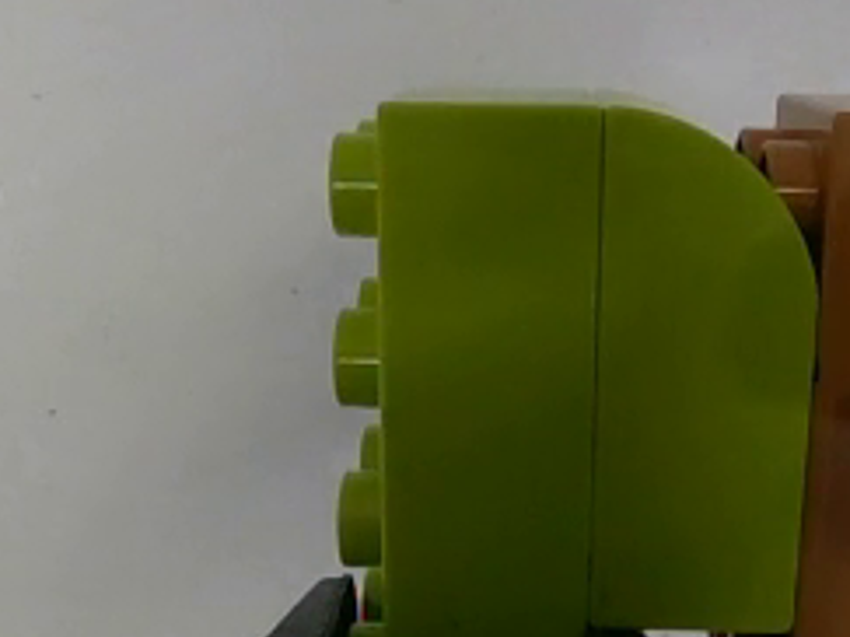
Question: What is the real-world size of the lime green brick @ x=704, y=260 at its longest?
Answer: Approximately 1.7 inches

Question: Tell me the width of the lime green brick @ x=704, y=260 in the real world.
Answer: Approximately 0.7 inches

